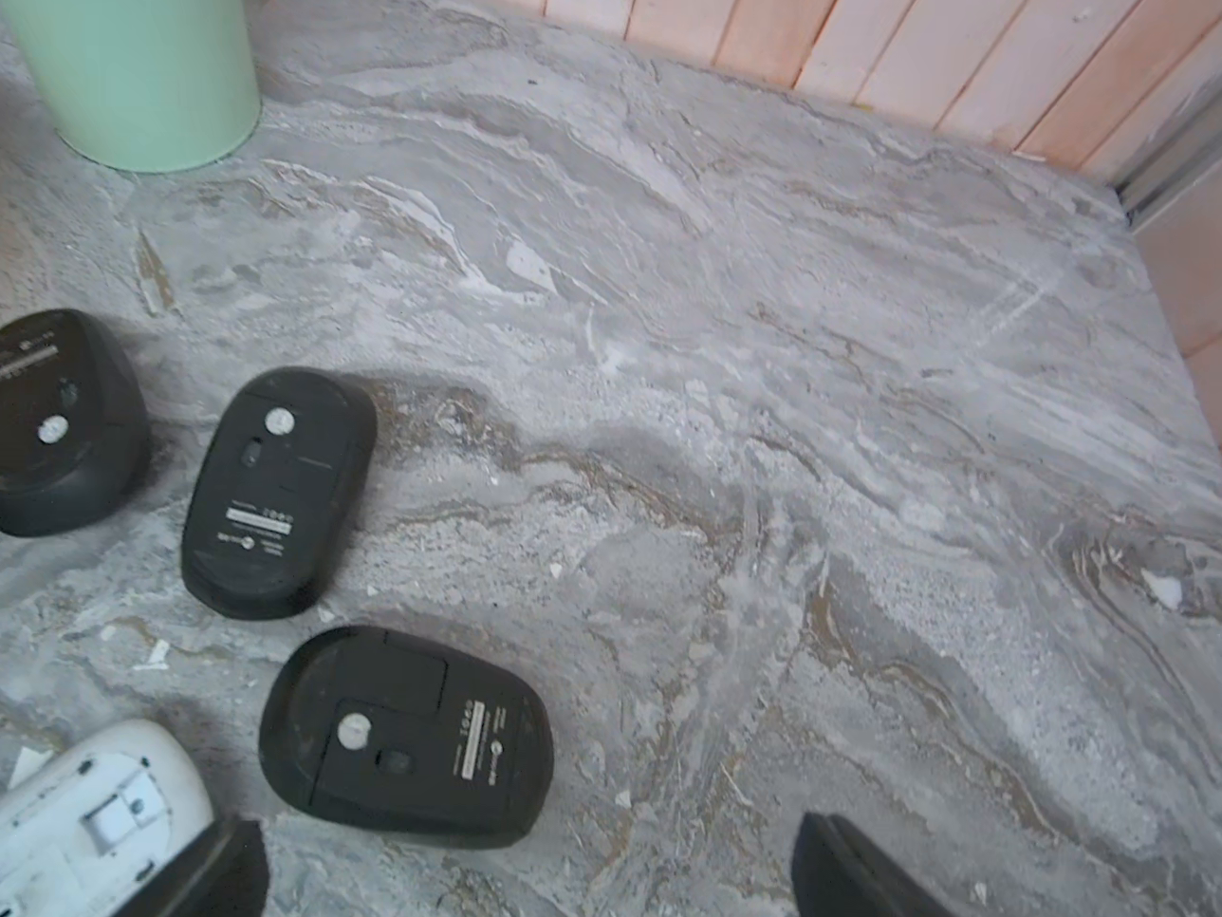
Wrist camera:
If the gripper is at the image centre, which way, right or left, must it move in the image to reach the oval black mouse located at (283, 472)? Answer: Left.
To protect a centred gripper from the oval black mouse, on which side should a bumper pad go, right or left? Answer: Left.
